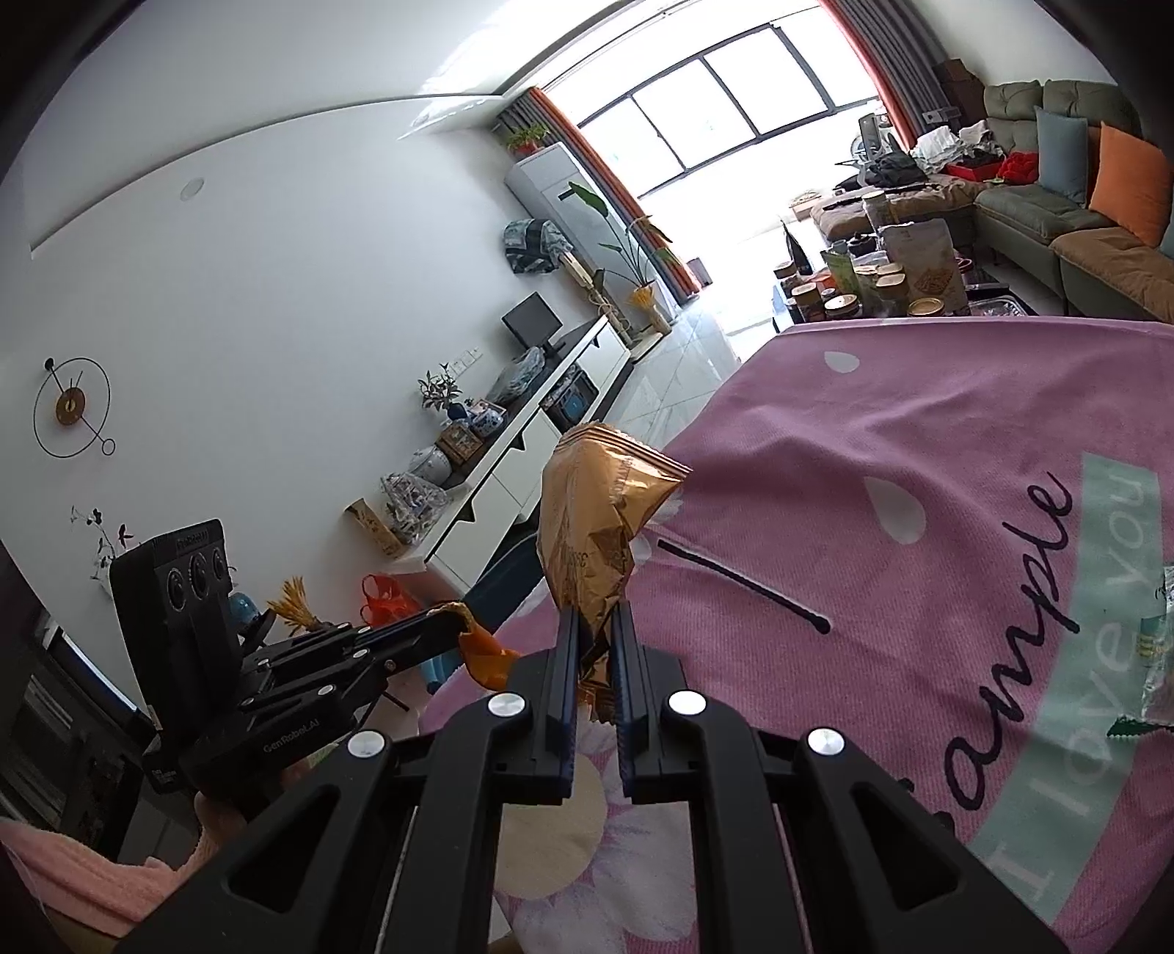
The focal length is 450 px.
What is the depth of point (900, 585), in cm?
14.9
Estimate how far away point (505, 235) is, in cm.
271.4
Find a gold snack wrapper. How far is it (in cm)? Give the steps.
Location: (605, 481)
Edge pixels: (550, 592), (633, 439)
Apparent size = √((633 − 550)² + (592 − 439)²) = 174 px
True size ≈ 5.7 cm
Depth = focal length × true size / apparent size = 450 × 5.7 / 174 = 14.7 cm
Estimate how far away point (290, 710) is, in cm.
13.0
